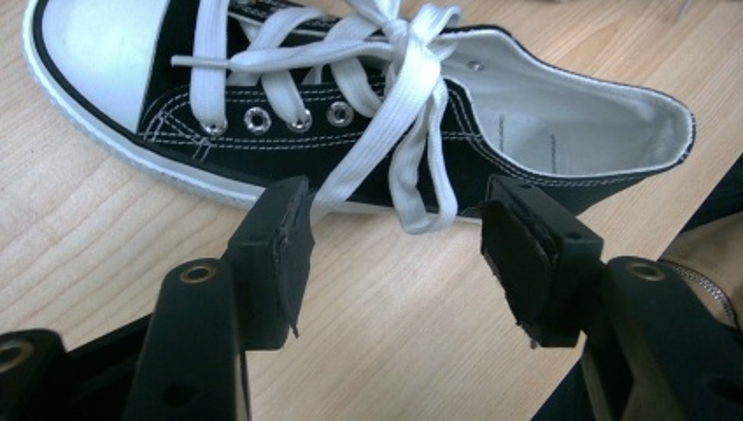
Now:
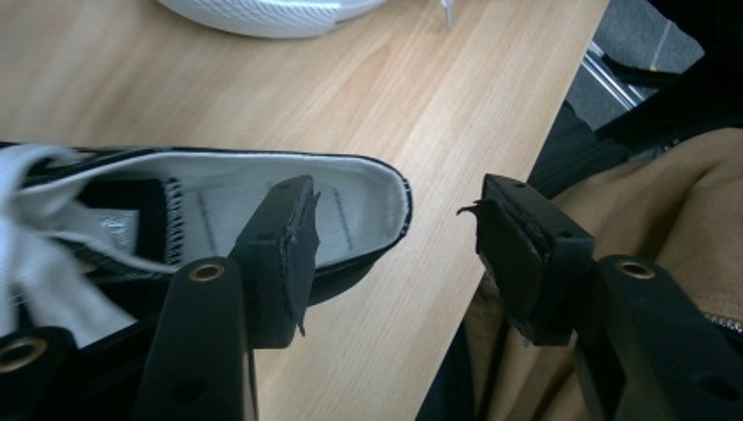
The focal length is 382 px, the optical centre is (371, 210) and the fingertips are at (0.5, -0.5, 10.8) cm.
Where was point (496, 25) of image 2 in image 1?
[721, 26]
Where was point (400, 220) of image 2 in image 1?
[680, 148]
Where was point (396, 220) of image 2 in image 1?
[674, 149]
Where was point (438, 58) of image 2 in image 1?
[659, 46]
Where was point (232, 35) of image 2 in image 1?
out of view
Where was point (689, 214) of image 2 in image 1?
out of view
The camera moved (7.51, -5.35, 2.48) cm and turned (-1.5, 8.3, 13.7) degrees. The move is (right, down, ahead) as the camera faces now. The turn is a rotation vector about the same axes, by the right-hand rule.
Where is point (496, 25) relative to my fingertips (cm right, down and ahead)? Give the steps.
Same point in image 1: (721, 26)
Lens distortion: small
With the camera's turn undone = (721, 26) rotated by (1.5, -8.3, -13.7) degrees = (588, -32)
Shift in x = 588 − 496 = 92 px
Pixels from centre = 588 − 371 = 217 px
Depth = (focal length × move right − pixels from centre × move ahead) ÷ shift = (382 × 7.51 − 217 × 2.48) ÷ 92 = (2868.82 − 538.16) ÷ 92 = 2330.66 ÷ 92 = 25.3 cm
Right of the camera ≈ 8.4 cm
Down from the camera ≈ -12.4 cm
Offset = (right, down, depth) − fingertips = (8.4, -12.4, 25.3) − (0.5, -0.5, 10.8) = (7.9, -11.9, 14.5) cm
Is that point where the fingertips would close? no
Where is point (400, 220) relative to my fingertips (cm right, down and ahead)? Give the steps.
Same point in image 1: (680, 148)
Lens distortion: small
With the camera's turn undone = (680, 148) rotated by (1.5, -8.3, -13.7) degrees = (578, 85)
Shift in x = 578 − 400 = 178 px
Pixels from centre = 578 − 371 = 207 px
Depth = (focal length × move right − pixels from centre × move ahead) ÷ shift = (382 × 7.51 − 207 × 2.48) ÷ 178 = (2868.82 − 513.36) ÷ 178 = 2355.46 ÷ 178 = 13.2 cm
Right of the camera = (x − centre x) × depth ÷ focal length = (400 − 371) × 13.2 ÷ 382 = 1.0 cm
Down from the camera = (y − centre y) × depth ÷ focal length = (220 − 210) × 13.2 ÷ 382 = 0.3 cm
Offset = (right, down, depth) − fingertips = (1.0, 0.3, 13.2) − (0.5, -0.5, 10.8) = (0.5, 0.8, 2.4) cm
Is that point where the fingertips would close? no
